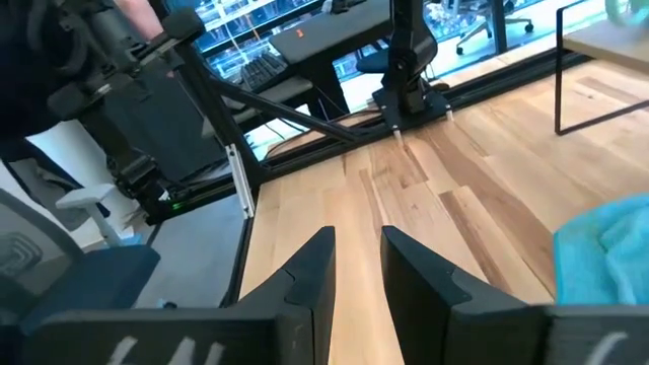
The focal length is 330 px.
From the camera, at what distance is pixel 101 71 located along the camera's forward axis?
1.522 feet

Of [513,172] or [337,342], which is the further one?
[513,172]

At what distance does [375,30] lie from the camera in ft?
3.132

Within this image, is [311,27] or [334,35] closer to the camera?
[334,35]

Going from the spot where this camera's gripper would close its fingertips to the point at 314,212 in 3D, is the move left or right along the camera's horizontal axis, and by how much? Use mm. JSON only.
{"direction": "left", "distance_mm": 39}

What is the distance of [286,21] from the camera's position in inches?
128.07

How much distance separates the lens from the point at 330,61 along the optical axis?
0.969 metres

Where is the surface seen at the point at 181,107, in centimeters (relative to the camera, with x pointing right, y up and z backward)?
(-143.3, 72.5, -312.0)

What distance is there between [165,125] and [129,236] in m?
1.059

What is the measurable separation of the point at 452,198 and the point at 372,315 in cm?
20.7

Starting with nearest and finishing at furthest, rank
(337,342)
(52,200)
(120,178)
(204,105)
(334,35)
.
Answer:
1. (337,342)
2. (204,105)
3. (120,178)
4. (334,35)
5. (52,200)

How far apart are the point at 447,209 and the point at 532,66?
0.424 meters

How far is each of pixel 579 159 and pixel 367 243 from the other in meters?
0.308

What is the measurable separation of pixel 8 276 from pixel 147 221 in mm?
995

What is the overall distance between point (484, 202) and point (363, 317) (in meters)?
0.224

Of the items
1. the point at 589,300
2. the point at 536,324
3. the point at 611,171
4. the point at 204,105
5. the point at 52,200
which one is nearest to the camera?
the point at 536,324

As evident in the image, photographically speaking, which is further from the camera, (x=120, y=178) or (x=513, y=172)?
(x=120, y=178)

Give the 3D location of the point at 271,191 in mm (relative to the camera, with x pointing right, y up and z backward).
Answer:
(-126, -15, -691)

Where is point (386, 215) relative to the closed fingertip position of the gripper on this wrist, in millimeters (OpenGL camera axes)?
(73, -29, -387)

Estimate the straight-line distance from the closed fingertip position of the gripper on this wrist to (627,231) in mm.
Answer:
327

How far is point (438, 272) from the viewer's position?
0.237 feet

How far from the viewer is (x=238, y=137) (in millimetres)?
674

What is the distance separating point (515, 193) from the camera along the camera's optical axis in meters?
0.437

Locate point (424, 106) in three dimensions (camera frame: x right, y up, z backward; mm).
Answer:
(188, 156, -667)

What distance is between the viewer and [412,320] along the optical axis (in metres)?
0.077

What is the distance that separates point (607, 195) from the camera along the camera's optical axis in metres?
0.381

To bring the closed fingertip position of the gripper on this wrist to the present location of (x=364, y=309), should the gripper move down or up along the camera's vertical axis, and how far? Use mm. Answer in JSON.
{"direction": "down", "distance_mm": 127}
